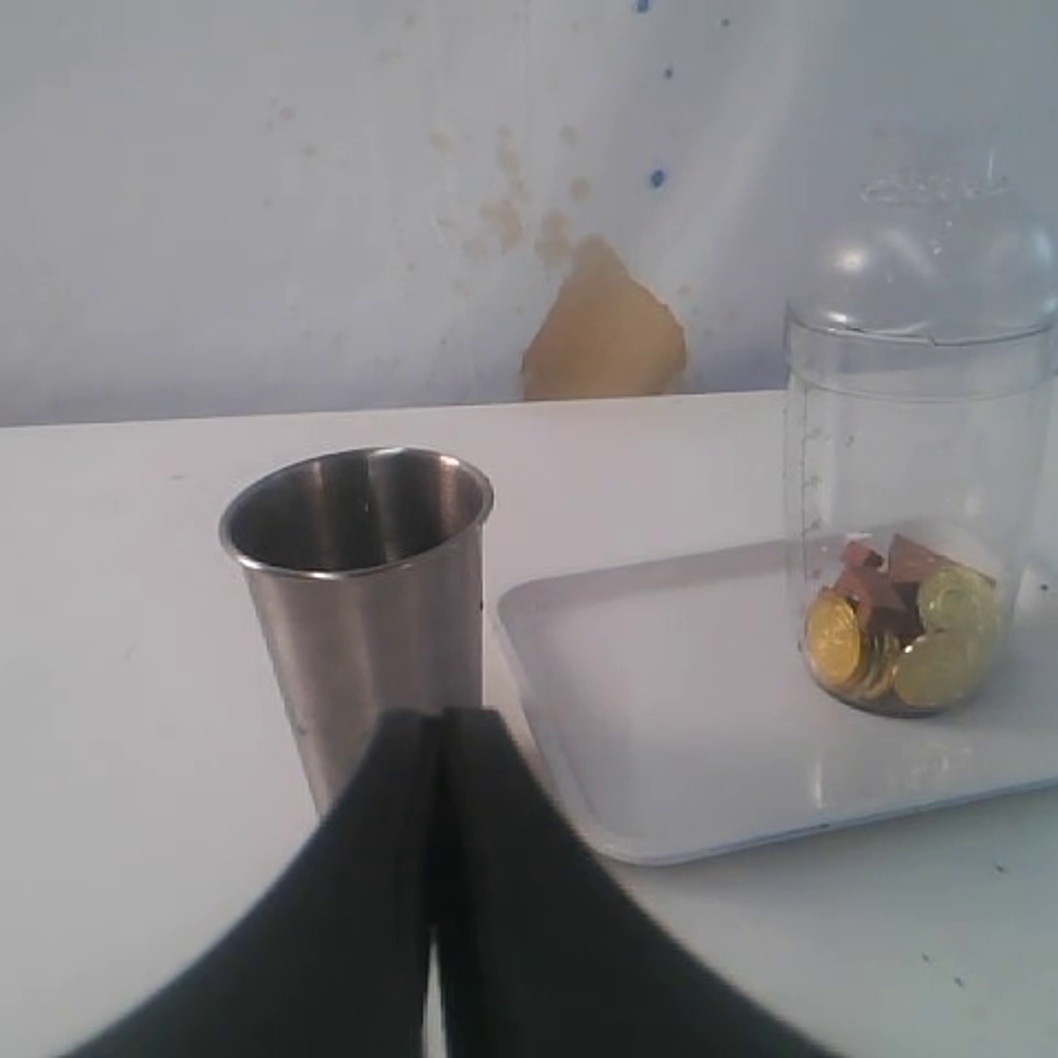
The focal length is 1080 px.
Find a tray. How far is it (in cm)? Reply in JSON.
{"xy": [688, 730], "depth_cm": 40.6}
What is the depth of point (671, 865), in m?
0.35
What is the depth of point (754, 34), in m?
0.63
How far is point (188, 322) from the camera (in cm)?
72.2
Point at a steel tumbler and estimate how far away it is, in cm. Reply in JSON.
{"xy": [360, 607], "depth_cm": 30.5}
